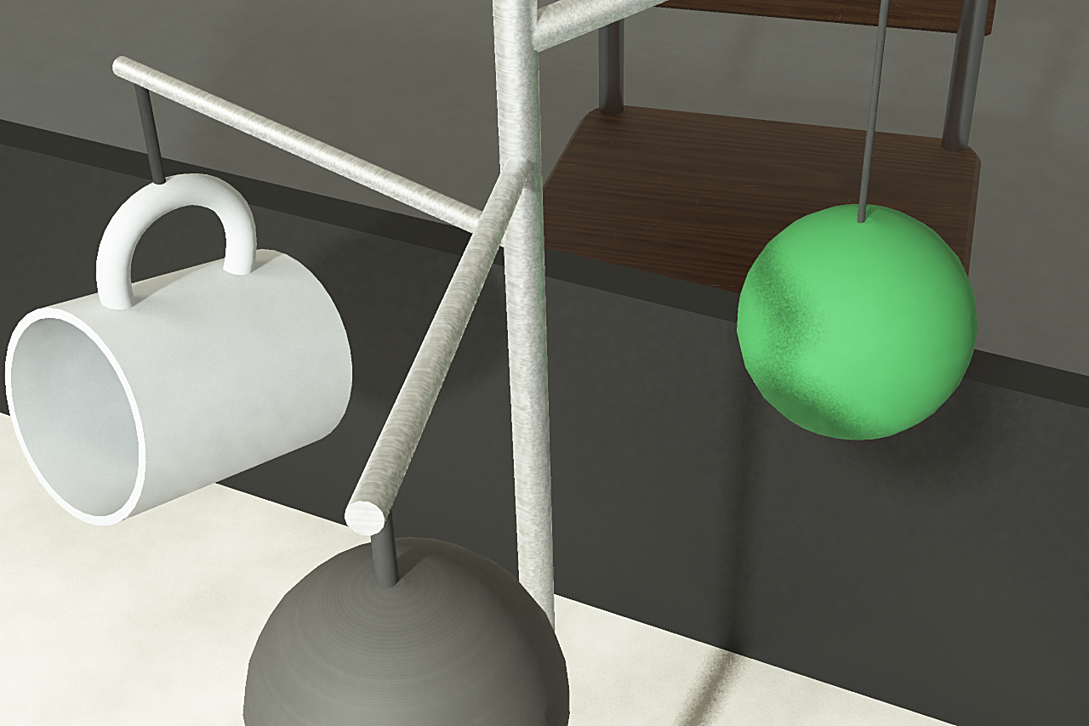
(1) Is point (505, 681) at a shallower depth than the ball at pixel (857, 322)? Reply YES or NO.
Solution: YES
(2) Estimate the camera's range to the mug at pixel (180, 363). Round it. Reply in plain English.
Solution: Its depth is about 47 cm.
(3) From where the camera sits, does point (229, 299) lie nearer than point (512, 594)? Reply YES or NO.
Solution: NO
(4) is point (526, 579) behind point (378, 685) depth-wise
Reply YES or NO.
Solution: YES
(5) the depth at point (1085, 553)? Round it. Reply in plain English.
Solution: Point (1085, 553) sits about 58 cm away.
(6) Work out how far point (1018, 674) is from the camera's viewpoint. Round it. Reply in plain English.
Solution: The camera is 63 cm from point (1018, 674).
(7) How far is the ball at pixel (857, 322) from point (526, 579)? Round it. Reply in plain English.
Solution: 12 cm or so.
